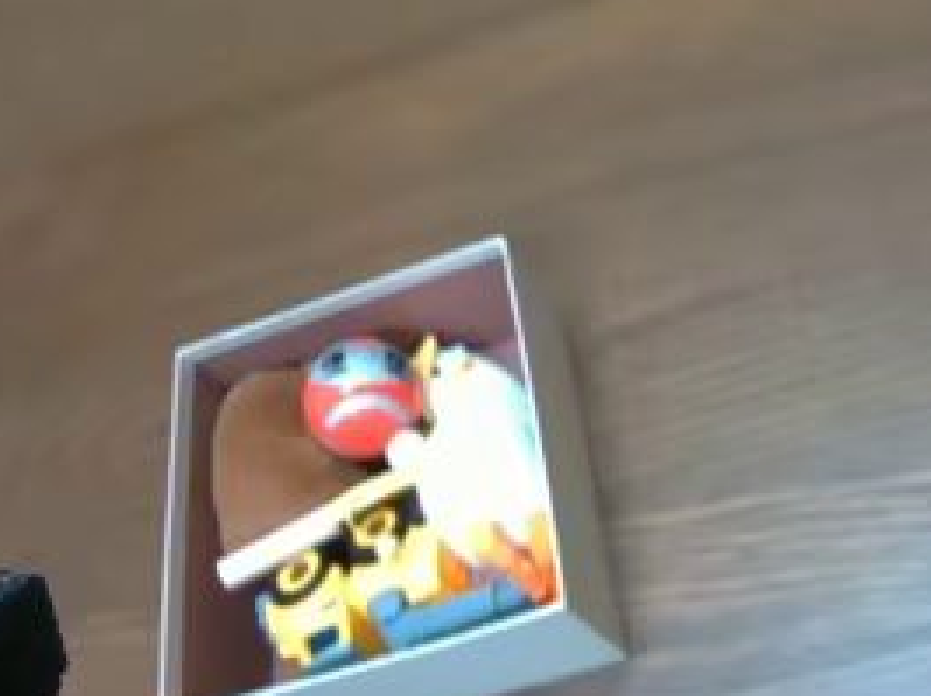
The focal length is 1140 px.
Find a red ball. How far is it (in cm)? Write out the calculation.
Position in the image: (362, 386)
Opposite edges: (316, 435), (404, 356)
Span in pixels = √((404 - 316)² + (435 - 356)²) = 118 px
Real span ≈ 5.7 cm
Distance from the camera = focal length × real span / span in pixels = 1140 × 5.7 / 118 = 55.1 cm
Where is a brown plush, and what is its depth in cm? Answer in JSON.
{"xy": [278, 473], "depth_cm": 55.9}
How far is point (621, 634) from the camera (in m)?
0.530
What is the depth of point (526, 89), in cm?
75.7
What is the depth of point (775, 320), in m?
0.601
